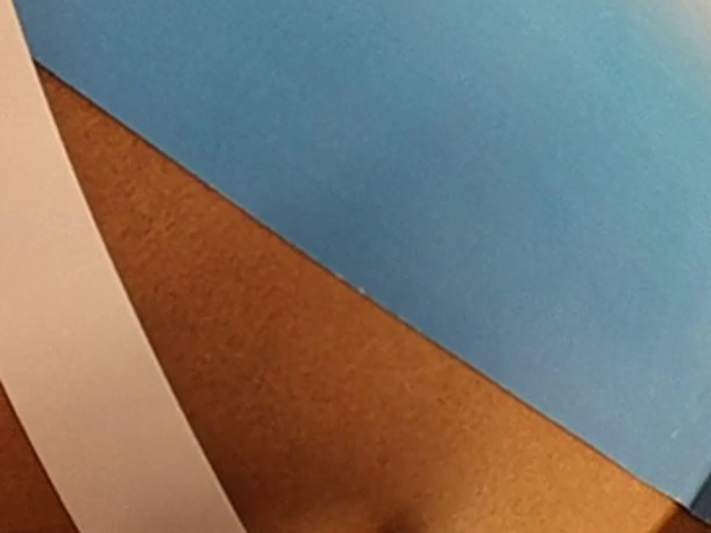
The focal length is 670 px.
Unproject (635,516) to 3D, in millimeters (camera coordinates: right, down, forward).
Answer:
(67, 60, 144)

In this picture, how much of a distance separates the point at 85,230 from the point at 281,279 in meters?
0.04

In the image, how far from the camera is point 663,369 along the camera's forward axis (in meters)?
0.15

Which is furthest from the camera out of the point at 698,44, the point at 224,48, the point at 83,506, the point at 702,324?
the point at 698,44

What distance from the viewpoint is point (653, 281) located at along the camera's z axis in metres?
0.16

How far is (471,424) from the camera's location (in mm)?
129

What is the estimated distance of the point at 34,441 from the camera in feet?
0.32

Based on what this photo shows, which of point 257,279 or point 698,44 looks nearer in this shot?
point 257,279

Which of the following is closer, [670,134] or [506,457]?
[506,457]

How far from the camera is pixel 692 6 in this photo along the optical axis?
0.19 meters

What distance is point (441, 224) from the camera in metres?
0.13

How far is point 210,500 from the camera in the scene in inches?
4.21

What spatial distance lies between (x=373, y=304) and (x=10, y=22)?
0.09 m

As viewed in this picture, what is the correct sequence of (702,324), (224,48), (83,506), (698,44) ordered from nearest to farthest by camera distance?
1. (83,506)
2. (224,48)
3. (702,324)
4. (698,44)

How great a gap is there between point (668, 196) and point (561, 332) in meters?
0.06

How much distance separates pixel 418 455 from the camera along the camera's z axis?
123 millimetres

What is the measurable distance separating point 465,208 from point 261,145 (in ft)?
0.14

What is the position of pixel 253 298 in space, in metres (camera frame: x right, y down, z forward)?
(-0.018, 0.006, 0.116)

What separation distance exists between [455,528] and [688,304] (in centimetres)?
8.7

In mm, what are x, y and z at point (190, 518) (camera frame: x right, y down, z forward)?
(-27, 42, 105)

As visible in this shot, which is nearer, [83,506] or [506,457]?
[83,506]

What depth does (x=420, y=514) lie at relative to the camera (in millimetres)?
122

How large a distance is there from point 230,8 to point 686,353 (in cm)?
13.7
